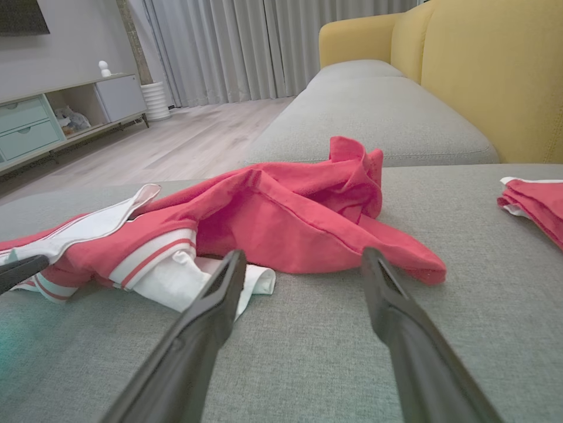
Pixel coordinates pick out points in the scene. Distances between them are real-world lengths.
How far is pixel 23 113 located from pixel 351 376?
97.74 inches

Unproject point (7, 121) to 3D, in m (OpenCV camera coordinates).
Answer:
(-1.631, -0.533, 1.797)

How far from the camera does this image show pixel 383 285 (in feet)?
0.270

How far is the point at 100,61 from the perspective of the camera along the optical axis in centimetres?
269.3

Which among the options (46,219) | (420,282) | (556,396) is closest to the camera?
(556,396)

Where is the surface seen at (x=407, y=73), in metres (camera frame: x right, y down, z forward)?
(0.689, -0.756, 1.590)

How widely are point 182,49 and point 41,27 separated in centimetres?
158.1

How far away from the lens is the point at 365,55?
2442 mm

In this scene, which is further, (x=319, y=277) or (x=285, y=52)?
(x=285, y=52)

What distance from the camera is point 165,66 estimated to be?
3.717 metres

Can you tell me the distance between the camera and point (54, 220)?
39.8 centimetres

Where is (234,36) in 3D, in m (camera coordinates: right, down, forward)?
(-0.516, -1.951, 3.406)

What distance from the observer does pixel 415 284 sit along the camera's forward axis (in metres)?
0.198

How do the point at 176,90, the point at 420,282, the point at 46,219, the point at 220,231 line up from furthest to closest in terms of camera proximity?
the point at 176,90, the point at 46,219, the point at 220,231, the point at 420,282

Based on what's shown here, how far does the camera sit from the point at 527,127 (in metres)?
0.498

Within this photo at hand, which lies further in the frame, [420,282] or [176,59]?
[176,59]

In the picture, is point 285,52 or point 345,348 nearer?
point 345,348

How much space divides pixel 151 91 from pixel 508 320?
11.559ft

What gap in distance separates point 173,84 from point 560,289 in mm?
4258

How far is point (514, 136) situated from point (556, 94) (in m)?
0.107

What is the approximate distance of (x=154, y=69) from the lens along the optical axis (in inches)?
138.99

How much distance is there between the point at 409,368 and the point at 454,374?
0.036ft

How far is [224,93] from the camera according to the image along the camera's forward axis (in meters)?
3.714
